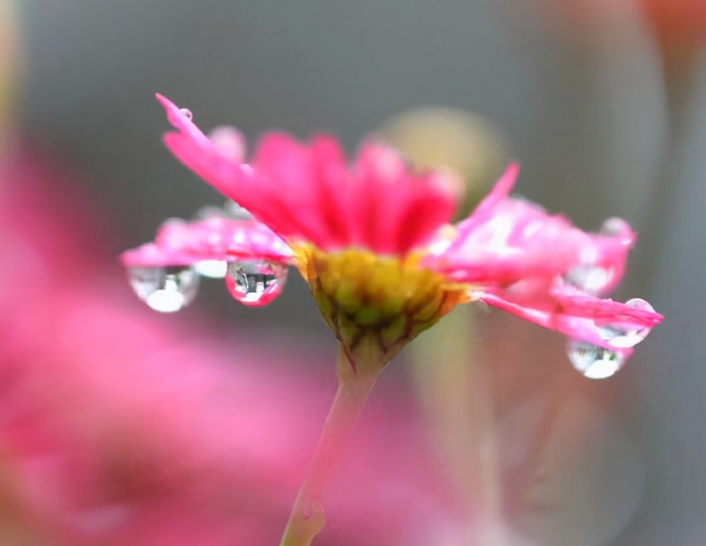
Estimate the camera's range to the translucent water bead seen at column 164, row 286.
About 70 mm
depth of the yellow flower center seen at column 375, row 298
About 63 mm
How far apart, point to point, are the yellow flower center seen at column 375, row 298 and the point at column 424, row 317?
About 3 mm
What is the depth value of the wet petal seen at column 532, row 246?
About 57 mm
How far do you reckon the point at column 313, row 173 is from the wet petal seen at column 532, row 246?
About 13 mm
